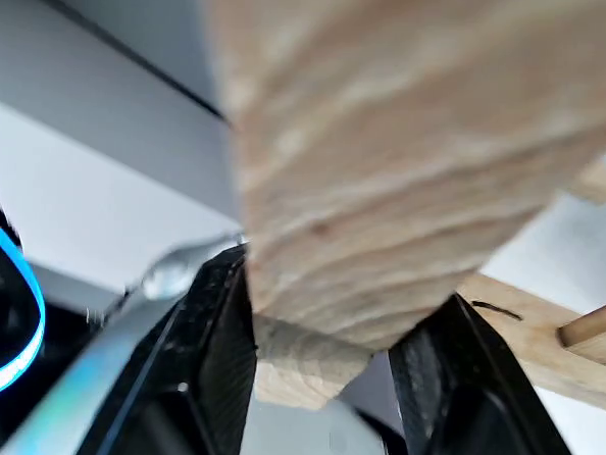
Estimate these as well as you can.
(1) Where along the depth axis is the surface at (343, 367), counting from the camera in centimetres? Just the number.
Solution: 8.0
(2) checking depth order, the surface at (538, 6) or the surface at (387, 254) nearer the camera?
Solution: surface at (538, 6)
(3) how far is it the surface at (467, 308) to the surface at (441, 4)
(in centimetres) Just the number.
Solution: 5.3
(4) What's the length of the vector from the surface at (387, 254) to the surface at (418, 293) in centimetres? Just the number.
Solution: 1.1
(5) What's the spatial distance between the surface at (343, 367) and the surface at (532, 27) in centimetres? Just the number.
Solution: 7.7
(6) Give me the range from the camera to the surface at (441, 4). (in centimetres) Just the number.
Solution: 3.3
(7) Looking at this photo, what's the depth of the surface at (418, 293) in centimetres? Just the number.
Solution: 5.8
